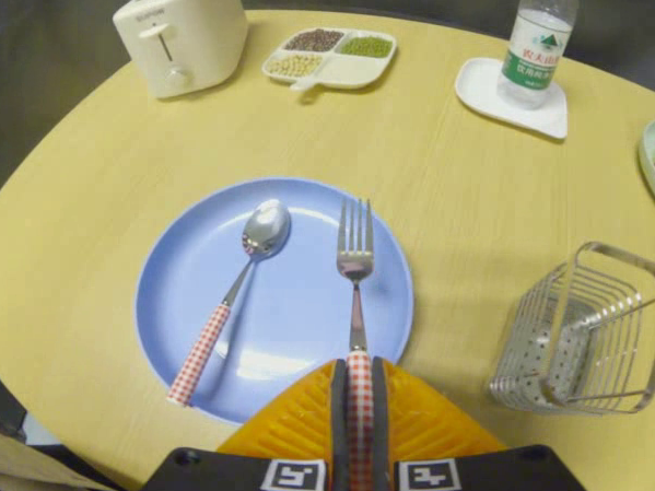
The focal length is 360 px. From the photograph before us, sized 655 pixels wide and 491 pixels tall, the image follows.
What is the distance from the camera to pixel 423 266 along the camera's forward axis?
271mm

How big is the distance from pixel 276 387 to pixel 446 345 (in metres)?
0.126

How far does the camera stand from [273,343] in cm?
25.0

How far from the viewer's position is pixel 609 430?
6.90 inches

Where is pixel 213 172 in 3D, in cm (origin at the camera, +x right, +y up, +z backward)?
(-11.7, 8.3, -34.4)

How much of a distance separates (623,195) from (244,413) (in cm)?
41.3

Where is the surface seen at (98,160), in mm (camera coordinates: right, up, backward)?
(-298, 118, -382)

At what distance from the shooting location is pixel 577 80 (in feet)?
1.216

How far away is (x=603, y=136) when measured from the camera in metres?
0.316

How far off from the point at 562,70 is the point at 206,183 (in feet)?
1.701

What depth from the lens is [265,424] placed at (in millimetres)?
96

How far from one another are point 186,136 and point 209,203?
15.4 cm

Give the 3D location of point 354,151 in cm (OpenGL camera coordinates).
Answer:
(2.5, 10.4, -33.6)

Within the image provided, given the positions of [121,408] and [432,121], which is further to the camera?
[432,121]

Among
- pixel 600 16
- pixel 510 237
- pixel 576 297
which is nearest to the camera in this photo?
pixel 576 297

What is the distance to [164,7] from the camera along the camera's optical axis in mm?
277

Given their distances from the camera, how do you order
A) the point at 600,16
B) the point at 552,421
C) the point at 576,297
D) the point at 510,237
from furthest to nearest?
the point at 600,16 → the point at 510,237 → the point at 576,297 → the point at 552,421

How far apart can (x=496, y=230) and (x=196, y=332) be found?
0.261m

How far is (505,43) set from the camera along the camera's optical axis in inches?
16.68

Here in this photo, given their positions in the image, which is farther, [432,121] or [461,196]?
[432,121]

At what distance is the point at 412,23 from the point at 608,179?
0.419 metres

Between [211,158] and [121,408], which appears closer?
[121,408]

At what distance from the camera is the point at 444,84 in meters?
0.377
